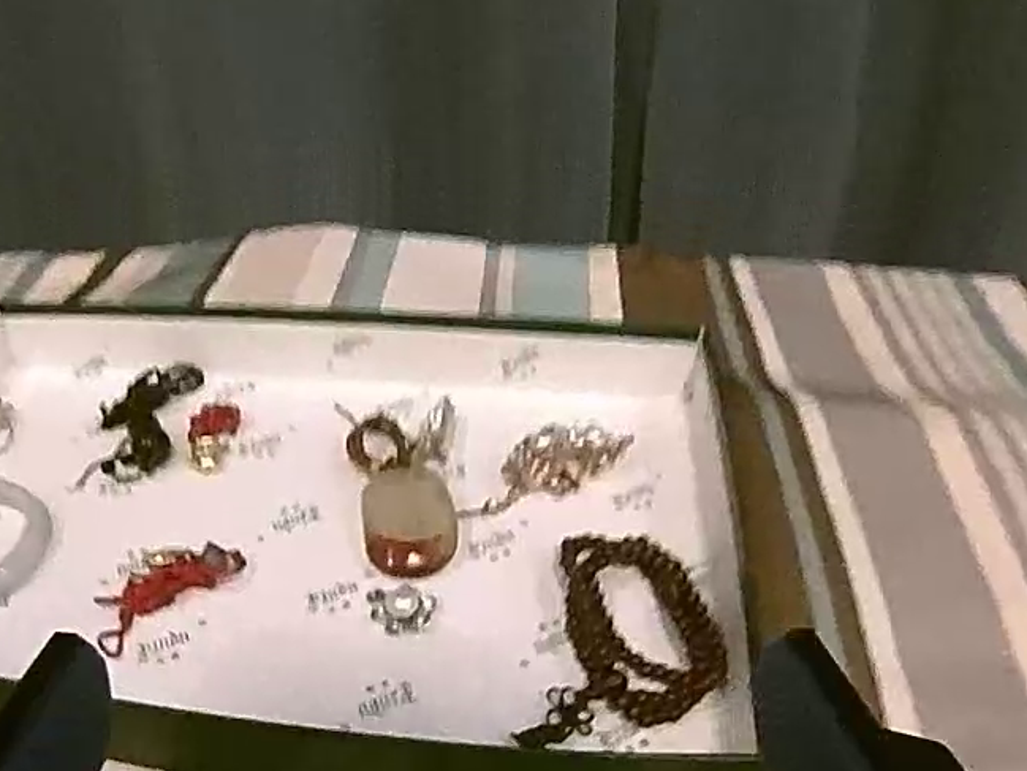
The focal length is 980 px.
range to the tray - 29.9 cm
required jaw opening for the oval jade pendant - 3.4 cm
